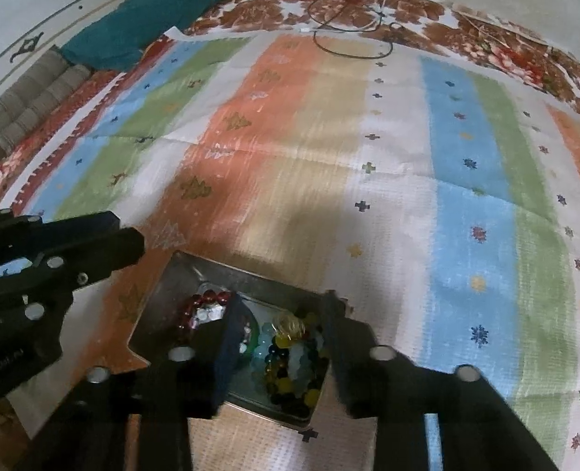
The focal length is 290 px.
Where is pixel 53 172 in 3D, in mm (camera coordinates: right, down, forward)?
(-422, -111, 373)

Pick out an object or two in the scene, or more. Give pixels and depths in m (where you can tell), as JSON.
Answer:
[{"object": "red bracelet", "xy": [199, 303]}, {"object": "metal tray", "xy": [176, 286], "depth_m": 0.223}]

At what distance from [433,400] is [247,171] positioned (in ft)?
1.021

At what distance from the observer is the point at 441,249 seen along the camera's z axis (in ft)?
0.870

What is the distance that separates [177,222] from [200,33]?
2.103ft

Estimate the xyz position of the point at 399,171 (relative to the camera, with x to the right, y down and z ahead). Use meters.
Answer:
(0.130, -0.076, 0.319)

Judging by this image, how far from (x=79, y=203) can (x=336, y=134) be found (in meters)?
0.375

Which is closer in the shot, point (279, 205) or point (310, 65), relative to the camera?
point (279, 205)

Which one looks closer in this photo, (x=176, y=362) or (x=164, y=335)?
(x=176, y=362)

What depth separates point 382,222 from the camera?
0.941 ft

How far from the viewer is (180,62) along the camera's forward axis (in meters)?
0.528

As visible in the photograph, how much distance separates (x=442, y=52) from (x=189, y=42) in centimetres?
63.4

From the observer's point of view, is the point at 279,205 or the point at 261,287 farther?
the point at 279,205

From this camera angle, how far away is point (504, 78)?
0.461 m

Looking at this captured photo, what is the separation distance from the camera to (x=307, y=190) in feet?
1.035

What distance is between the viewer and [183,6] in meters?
0.602

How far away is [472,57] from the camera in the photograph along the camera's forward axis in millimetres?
500

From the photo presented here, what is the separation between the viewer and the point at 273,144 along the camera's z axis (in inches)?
14.03
